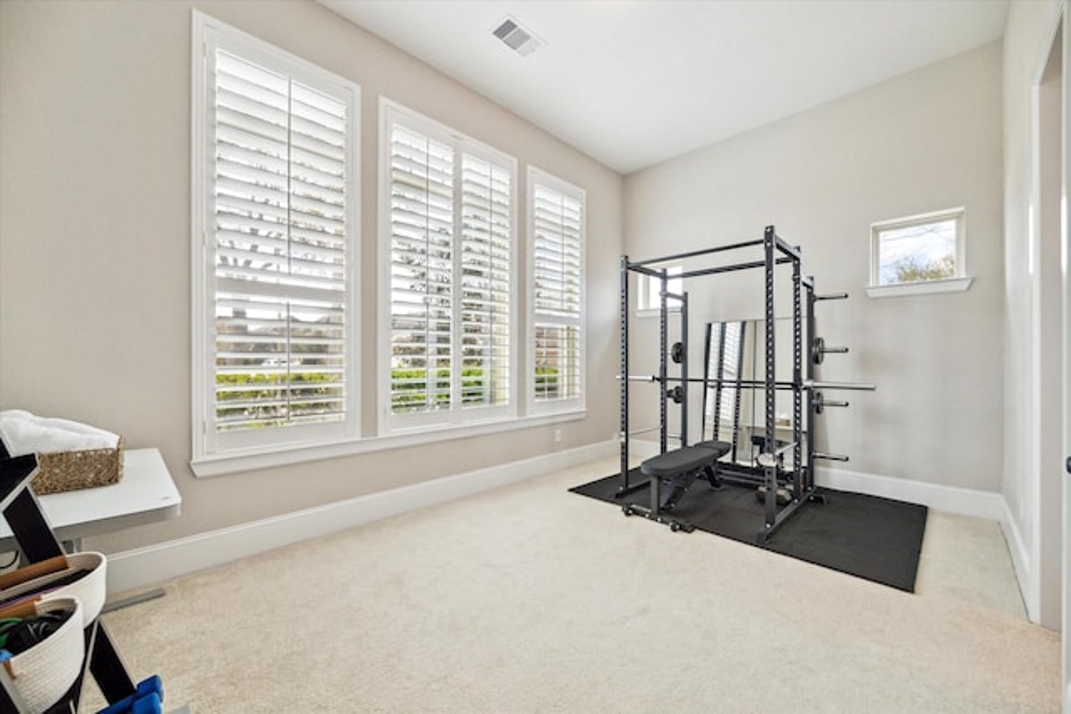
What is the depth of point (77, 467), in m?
1.564
